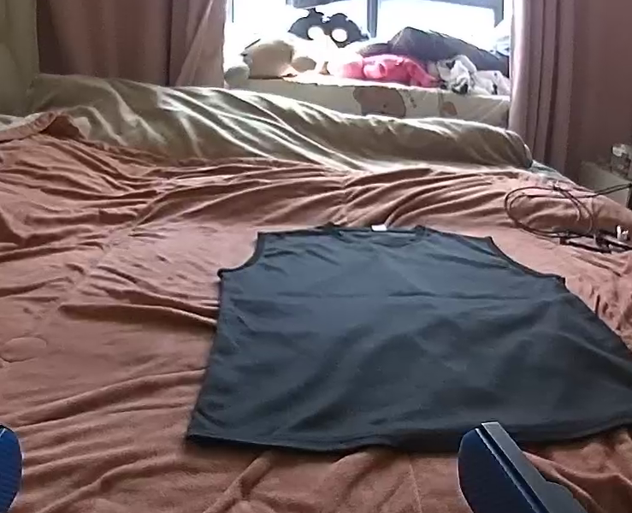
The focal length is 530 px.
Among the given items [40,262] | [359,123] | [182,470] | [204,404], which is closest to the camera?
[182,470]

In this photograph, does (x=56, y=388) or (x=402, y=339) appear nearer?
(x=56, y=388)

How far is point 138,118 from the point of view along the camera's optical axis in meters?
1.29

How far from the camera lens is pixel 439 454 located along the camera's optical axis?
1.222 ft

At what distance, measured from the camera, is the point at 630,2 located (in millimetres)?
1591

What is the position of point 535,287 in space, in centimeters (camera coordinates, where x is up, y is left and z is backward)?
(-4.1, -30.6, -68.1)

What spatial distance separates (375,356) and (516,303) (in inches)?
8.89

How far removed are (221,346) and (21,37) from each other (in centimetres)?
143.8

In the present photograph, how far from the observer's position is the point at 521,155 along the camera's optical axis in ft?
4.77

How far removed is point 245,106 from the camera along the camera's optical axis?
1419 mm

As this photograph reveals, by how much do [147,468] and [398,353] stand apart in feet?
0.88

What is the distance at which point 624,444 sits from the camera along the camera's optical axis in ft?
1.16

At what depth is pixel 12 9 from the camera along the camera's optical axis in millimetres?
1321

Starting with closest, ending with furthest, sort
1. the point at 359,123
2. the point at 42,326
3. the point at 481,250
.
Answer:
the point at 42,326, the point at 481,250, the point at 359,123

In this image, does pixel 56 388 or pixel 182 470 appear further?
pixel 56 388

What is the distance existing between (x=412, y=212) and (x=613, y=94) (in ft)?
4.28

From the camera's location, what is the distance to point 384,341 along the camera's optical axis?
0.53 metres

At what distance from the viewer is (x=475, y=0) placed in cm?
210.1

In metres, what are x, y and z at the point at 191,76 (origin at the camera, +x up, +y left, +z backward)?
(0.596, 0.396, -1.618)

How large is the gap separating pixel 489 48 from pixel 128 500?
2271 mm

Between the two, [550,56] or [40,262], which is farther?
[550,56]

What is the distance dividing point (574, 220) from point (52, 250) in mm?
981

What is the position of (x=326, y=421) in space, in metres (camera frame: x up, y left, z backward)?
(-0.131, -0.010, -0.406)
